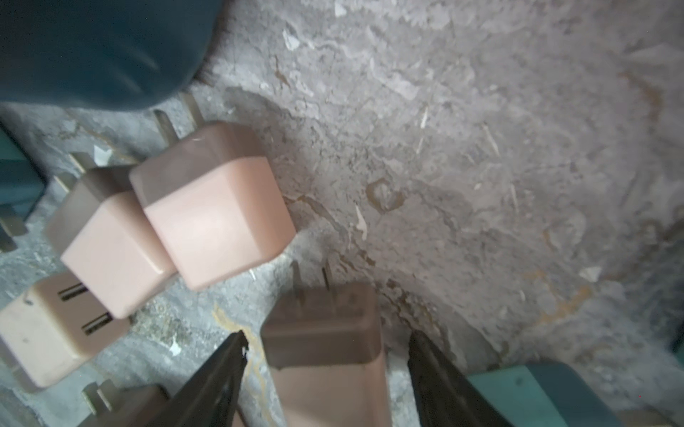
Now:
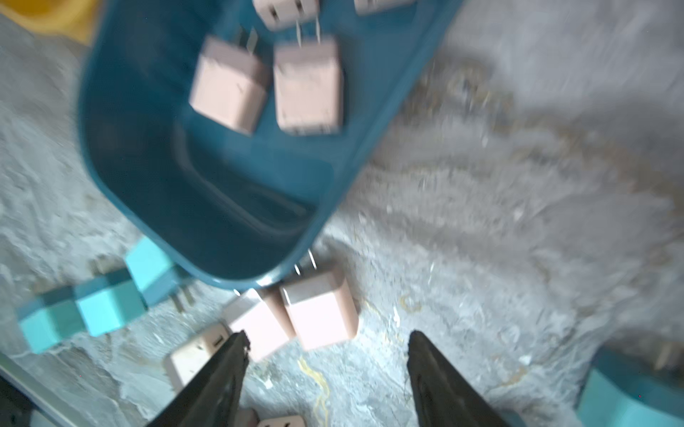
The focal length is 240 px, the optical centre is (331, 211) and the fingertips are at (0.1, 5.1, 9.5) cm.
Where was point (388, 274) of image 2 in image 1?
[343, 145]
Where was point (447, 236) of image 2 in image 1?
[454, 49]
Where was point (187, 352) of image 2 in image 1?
[13, 312]
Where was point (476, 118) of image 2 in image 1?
out of view
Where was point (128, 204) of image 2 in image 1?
out of view
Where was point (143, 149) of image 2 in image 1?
out of view
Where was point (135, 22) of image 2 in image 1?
out of view
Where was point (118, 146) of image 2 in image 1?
out of view
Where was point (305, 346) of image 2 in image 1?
[191, 279]
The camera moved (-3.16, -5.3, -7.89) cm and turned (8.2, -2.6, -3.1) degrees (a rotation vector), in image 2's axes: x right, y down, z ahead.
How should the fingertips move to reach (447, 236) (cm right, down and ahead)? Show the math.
Match in image 1: (454, 49)
Lens distortion: small
Without the rotation = (454, 49) rotated by (-8.2, 2.6, 3.1) degrees = (465, 98)
Shift in y = 98 - 236 = -138 px
Pixels from centre = 98 - 211 = -113 px
Depth = (focal length * move down - pixels from centre * move ahead) / shift = (240 * (-5.3) - (-113) * (-7.89)) / (-138) = (-1272 - 891.57) / (-138) = -2163.57 / (-138) = 15.7 cm
Right of the camera = (x - centre x) * depth / focal length = (447 - 331) * 15.7 / 240 = 7.6 cm
Down from the camera = (y - centre y) * depth / focal length = (236 - 211) * 15.7 / 240 = 1.6 cm
Offset = (right, down, depth) - fingertips = (7.6, 1.6, 15.7) - (0.1, 5.1, 9.5) = (7.5, -3.5, 6.2) cm
Between the fingers? no
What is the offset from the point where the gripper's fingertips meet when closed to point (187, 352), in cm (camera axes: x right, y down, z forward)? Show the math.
Match in image 1: (13, 312)
Lens distortion: small
Without the rotation = (13, 312) rotated by (-8.2, 2.6, 3.1) degrees = (16, 330)
Shift in x = 16 - 187 = -171 px
Pixels from centre = 16 - 331 = -315 px
Depth = (focal length * move right - pixels from centre * move ahead) / shift = (240 * (-3.16) - (-315) * (-7.89)) / (-171) = (-758.4 - 2485.35) / (-171) = -3243.75 / (-171) = 19.0 cm
Right of the camera ~ -11.4 cm
Down from the camera ~ 10.4 cm
Offset = (right, down, depth) - fingertips = (-11.4, 10.4, 19.0) - (0.1, 5.1, 9.5) = (-11.5, 5.3, 9.5) cm
Between the fingers? no
